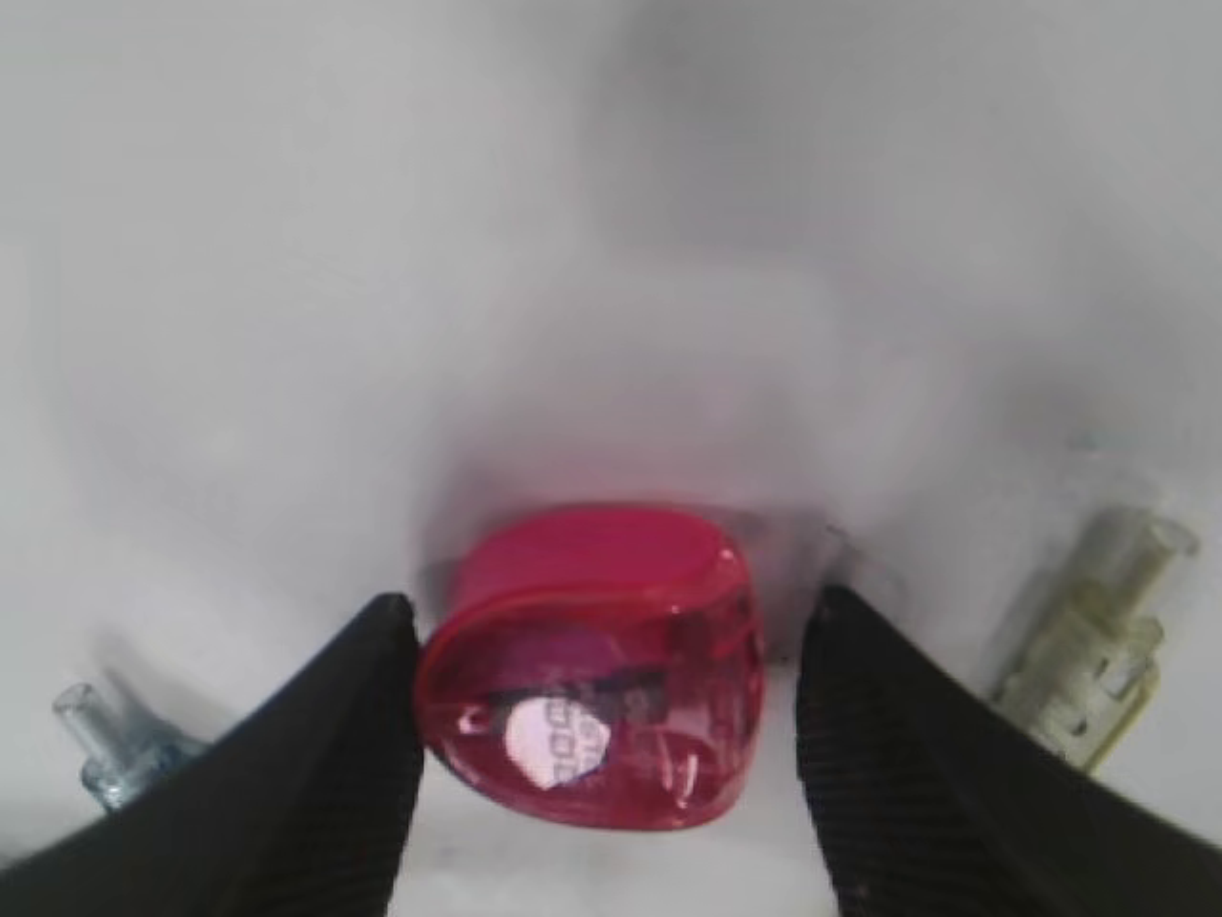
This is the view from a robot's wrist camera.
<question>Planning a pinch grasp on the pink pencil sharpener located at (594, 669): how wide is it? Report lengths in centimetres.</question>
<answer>About 4.0 cm, judging by the image.</answer>
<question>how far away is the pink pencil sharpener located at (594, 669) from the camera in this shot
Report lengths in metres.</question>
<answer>That's 0.107 m.</answer>
